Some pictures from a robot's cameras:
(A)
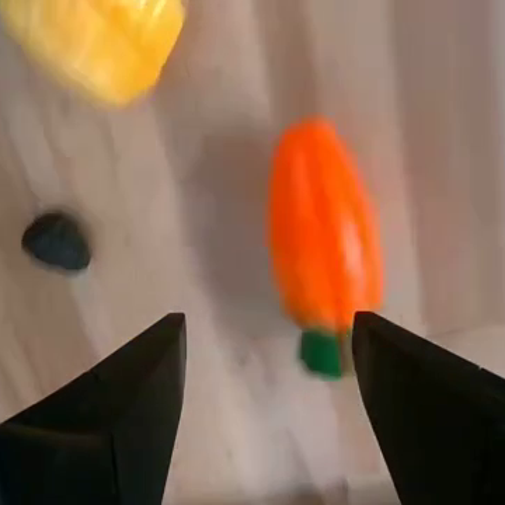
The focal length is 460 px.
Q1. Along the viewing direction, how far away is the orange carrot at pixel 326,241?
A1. 14.7 cm

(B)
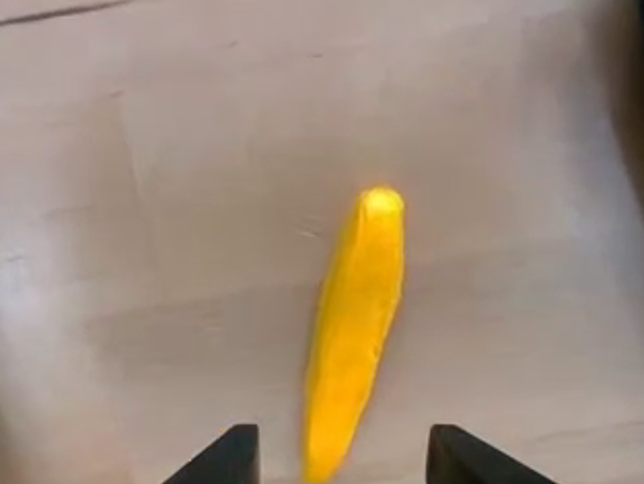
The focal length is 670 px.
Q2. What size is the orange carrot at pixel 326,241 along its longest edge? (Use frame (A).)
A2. 9.1 cm

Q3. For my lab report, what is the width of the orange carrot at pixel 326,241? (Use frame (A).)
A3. 3.8 cm

